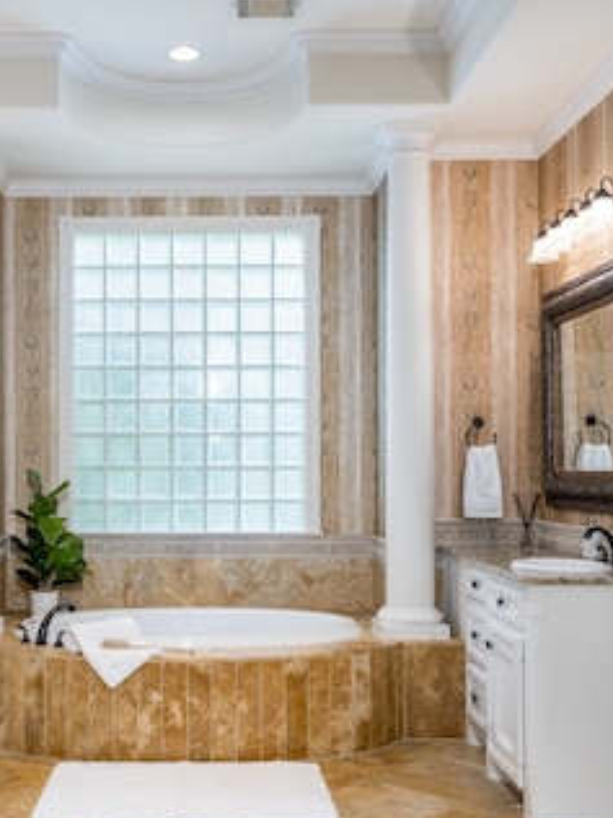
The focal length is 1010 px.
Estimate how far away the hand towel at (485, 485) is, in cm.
474.2
